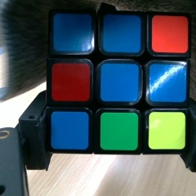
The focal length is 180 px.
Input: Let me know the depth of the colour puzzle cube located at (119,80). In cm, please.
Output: Roughly 7.8 centimeters.
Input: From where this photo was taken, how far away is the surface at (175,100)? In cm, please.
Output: Around 7.8 centimeters.
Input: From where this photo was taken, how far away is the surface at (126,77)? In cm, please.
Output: It's roughly 7.7 centimeters from the lens.
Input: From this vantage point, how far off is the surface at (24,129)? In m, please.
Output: 0.072 meters from the camera.
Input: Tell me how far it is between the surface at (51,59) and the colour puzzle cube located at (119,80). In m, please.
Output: roughly 0.031 meters
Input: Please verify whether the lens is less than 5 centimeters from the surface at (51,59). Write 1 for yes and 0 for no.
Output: 0
